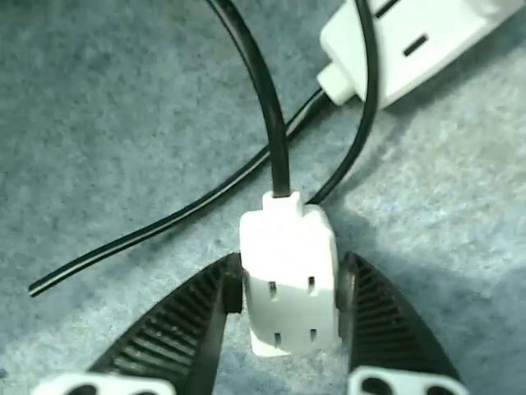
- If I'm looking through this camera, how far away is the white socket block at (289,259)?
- It's 11.1 centimetres away.
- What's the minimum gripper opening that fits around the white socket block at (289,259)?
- My estimate is 2.9 centimetres.
